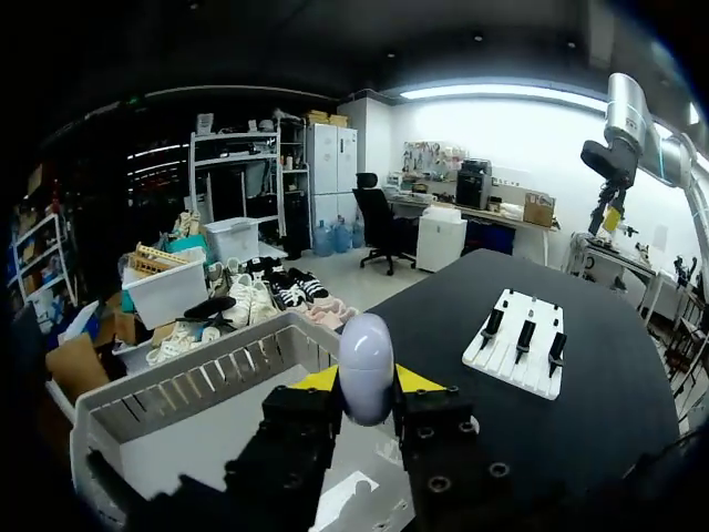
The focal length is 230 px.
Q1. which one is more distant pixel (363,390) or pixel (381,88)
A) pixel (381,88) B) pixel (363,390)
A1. A

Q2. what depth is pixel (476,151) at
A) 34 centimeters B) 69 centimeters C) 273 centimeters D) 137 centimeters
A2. C

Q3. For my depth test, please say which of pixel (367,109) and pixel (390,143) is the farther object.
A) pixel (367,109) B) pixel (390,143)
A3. B

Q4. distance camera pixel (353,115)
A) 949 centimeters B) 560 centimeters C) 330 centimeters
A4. C

